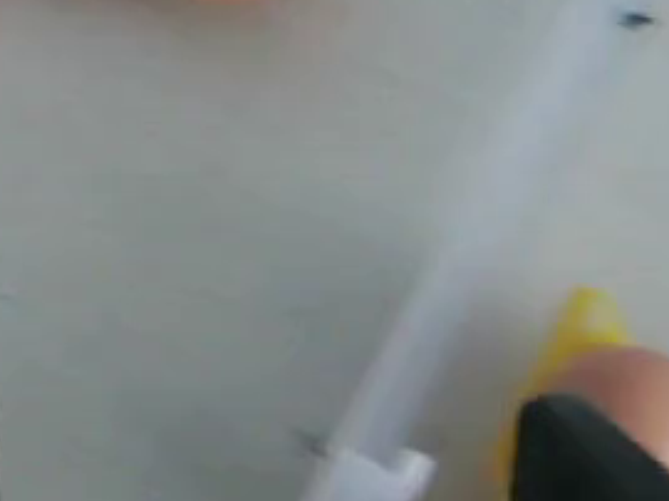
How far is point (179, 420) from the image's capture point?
12.08 inches

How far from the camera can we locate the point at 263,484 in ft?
0.987

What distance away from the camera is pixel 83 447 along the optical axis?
30.5 centimetres

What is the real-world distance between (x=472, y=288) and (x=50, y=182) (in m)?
0.118

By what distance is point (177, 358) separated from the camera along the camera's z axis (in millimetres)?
313

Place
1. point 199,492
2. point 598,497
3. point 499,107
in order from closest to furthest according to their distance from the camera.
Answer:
point 598,497
point 199,492
point 499,107

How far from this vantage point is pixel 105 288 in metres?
0.320

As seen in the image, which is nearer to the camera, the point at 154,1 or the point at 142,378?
the point at 142,378

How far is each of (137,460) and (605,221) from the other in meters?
0.134

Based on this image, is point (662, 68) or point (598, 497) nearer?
point (598, 497)

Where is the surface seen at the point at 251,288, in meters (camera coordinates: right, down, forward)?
(-0.022, 0.010, 0.319)

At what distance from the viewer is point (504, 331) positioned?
0.314 meters

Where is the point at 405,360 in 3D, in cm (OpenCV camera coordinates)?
(1.7, 2.7, 31.1)

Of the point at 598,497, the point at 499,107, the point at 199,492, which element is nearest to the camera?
the point at 598,497

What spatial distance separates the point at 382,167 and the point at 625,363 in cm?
11.1

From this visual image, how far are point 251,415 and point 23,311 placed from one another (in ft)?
0.219

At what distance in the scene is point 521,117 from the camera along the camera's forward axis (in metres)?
0.336

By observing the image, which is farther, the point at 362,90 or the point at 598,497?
the point at 362,90

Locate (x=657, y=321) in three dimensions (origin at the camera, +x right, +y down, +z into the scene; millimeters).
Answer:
(80, 17, 314)

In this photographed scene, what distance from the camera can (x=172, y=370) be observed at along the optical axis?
12.27 inches

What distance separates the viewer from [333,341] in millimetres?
313

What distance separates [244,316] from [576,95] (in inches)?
4.31

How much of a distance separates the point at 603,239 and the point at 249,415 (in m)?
0.102
